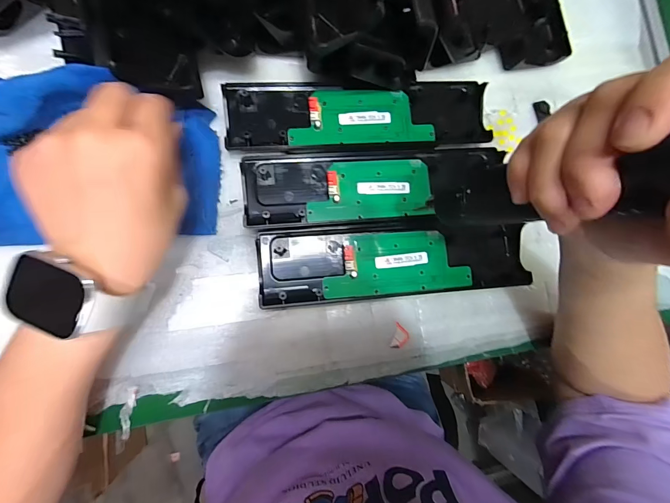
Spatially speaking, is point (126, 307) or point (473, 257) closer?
point (126, 307)

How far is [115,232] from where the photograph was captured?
0.19m

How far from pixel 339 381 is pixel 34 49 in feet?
1.31

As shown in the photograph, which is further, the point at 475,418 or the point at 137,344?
the point at 475,418

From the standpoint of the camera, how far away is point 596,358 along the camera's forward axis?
0.26m

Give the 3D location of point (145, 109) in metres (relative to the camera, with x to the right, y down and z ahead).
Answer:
(-0.109, -0.082, 0.195)

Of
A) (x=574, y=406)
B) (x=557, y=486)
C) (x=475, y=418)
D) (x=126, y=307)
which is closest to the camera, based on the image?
(x=126, y=307)

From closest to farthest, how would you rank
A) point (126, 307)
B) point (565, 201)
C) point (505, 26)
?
point (565, 201) → point (126, 307) → point (505, 26)

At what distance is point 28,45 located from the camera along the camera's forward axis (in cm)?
29.8

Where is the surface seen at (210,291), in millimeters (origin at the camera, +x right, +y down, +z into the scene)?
(-107, 34, 291)

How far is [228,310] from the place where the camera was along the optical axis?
292mm

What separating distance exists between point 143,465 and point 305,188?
1133mm

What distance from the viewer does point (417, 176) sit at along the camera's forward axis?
31.8cm

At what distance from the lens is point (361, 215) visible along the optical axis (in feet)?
1.01

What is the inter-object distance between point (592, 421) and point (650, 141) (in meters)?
0.26

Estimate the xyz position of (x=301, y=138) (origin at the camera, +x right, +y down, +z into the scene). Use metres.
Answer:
(-0.031, -0.102, 0.306)

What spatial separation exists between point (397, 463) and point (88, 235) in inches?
11.04

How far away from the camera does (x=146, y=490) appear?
1.00 meters

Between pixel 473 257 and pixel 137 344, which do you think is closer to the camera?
pixel 137 344

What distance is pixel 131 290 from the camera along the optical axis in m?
0.20

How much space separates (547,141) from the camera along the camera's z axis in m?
0.14

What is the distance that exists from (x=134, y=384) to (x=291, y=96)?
288mm

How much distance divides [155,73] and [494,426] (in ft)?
3.64
